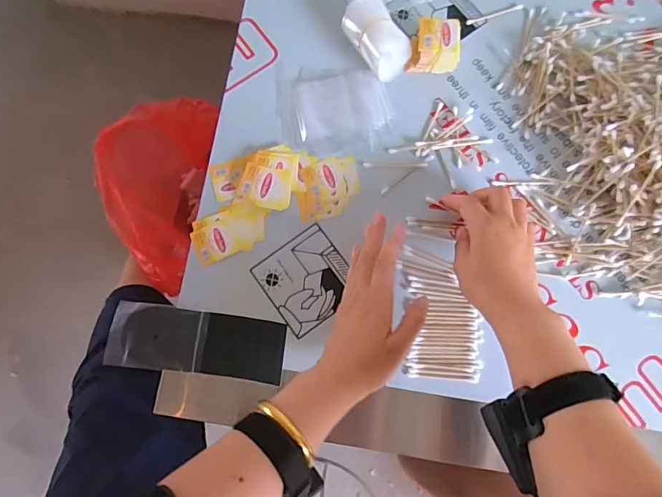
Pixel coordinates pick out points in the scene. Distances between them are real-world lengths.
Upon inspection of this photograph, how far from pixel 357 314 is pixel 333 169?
176 mm

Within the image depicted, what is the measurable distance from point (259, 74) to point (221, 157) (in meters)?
0.113

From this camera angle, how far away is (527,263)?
1.198 ft

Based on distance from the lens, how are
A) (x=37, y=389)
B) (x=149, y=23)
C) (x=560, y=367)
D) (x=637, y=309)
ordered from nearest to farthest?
(x=560, y=367) → (x=637, y=309) → (x=37, y=389) → (x=149, y=23)

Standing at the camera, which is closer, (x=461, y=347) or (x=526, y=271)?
(x=526, y=271)

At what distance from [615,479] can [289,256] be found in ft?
1.088

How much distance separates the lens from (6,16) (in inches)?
44.55

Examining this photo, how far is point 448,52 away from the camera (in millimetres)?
463

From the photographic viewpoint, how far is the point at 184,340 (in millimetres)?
444

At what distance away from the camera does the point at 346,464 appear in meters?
0.841

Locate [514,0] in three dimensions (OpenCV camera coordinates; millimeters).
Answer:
(227, -305, 512)

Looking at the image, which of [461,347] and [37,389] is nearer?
[461,347]

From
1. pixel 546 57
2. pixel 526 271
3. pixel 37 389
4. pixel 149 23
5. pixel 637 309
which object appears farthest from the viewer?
pixel 149 23

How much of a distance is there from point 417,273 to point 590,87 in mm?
283

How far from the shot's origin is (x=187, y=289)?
0.460 meters

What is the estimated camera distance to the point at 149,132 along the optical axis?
84.2cm

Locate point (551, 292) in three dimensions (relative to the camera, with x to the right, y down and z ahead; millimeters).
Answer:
(234, 46, 439)

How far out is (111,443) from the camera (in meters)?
0.440

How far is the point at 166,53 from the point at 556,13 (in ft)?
3.026

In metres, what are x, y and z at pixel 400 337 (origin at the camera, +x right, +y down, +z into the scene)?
(0.061, 0.078, 0.367)

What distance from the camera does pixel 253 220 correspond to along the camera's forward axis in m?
0.471

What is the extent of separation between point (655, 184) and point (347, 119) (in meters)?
0.325

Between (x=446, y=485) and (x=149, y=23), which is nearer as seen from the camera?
(x=446, y=485)
